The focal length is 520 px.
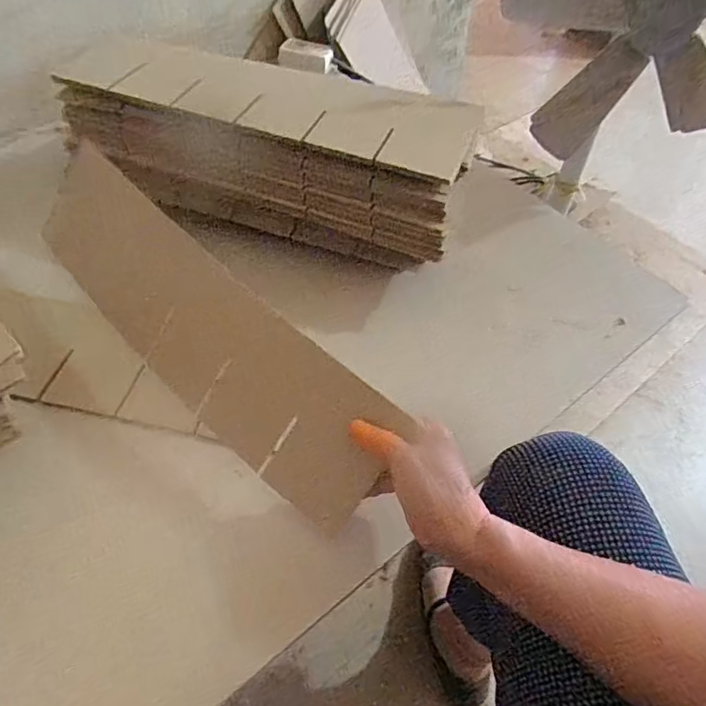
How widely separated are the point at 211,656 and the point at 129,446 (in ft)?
0.627

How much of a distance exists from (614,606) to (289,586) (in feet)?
0.758

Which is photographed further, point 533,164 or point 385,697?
point 533,164

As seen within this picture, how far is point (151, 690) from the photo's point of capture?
36.8cm

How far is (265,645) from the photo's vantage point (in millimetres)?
388

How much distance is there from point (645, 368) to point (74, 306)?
0.988 meters

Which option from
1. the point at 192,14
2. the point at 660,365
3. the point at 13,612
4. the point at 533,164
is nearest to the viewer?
the point at 13,612

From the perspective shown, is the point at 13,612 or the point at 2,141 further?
the point at 2,141

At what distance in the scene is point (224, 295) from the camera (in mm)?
436

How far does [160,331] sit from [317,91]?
1.034 feet

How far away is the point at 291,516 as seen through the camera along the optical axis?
434mm

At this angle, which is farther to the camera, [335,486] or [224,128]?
[224,128]

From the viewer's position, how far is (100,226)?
0.482 m

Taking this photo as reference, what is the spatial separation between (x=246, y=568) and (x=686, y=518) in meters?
0.892

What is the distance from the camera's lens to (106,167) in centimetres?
47.7

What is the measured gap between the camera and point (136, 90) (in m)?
0.559

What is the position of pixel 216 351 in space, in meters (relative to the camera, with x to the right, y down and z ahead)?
(-0.116, -0.002, 0.441)

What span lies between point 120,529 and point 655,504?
37.58 inches

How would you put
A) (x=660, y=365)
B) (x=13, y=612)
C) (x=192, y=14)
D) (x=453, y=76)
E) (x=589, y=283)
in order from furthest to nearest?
(x=453, y=76) > (x=660, y=365) > (x=192, y=14) > (x=589, y=283) > (x=13, y=612)

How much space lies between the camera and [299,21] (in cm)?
87.6

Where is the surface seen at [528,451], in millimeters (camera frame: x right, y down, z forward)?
(153, 86, 455)

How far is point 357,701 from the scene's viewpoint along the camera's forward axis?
69.7 cm

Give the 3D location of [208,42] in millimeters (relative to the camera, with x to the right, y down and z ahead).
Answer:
(-233, -499, 836)
